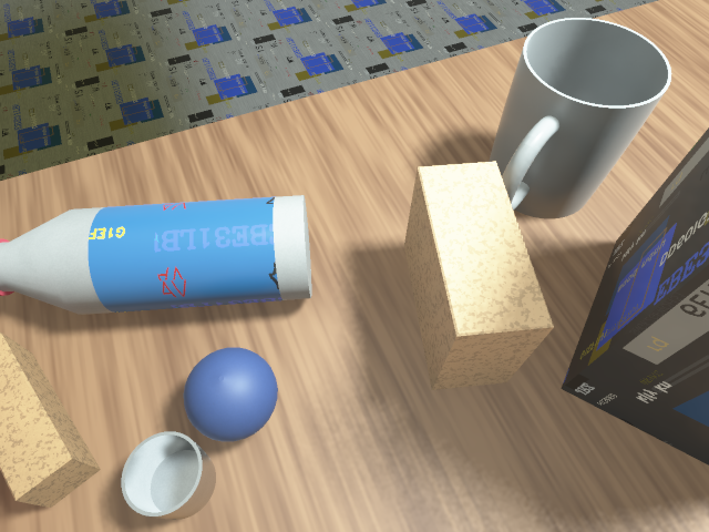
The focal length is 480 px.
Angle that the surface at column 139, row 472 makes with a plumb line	2 deg
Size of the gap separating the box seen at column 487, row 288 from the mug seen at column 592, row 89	5 millimeters
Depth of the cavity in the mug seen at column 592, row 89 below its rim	86 millimeters
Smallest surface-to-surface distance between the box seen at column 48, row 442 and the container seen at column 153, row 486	23 millimeters
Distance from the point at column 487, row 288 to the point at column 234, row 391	116 millimeters
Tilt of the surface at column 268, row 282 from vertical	20 deg
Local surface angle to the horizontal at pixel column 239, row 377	21 deg
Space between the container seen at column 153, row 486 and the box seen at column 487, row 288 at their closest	112 millimeters
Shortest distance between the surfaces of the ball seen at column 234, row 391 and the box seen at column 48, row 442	48 millimeters
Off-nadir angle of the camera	32 deg
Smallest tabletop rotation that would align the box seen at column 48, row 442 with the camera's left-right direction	48 deg
